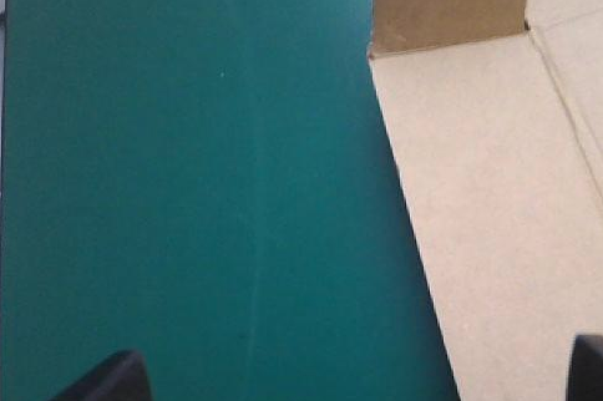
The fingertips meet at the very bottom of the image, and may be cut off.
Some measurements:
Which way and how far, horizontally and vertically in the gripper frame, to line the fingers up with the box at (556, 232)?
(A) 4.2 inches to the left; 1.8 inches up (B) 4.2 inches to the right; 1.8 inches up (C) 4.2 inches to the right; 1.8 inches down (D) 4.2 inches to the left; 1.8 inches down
(C) 4.2 inches to the right; 1.8 inches down
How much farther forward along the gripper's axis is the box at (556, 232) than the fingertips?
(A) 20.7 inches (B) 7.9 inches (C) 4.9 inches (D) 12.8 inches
(B) 7.9 inches
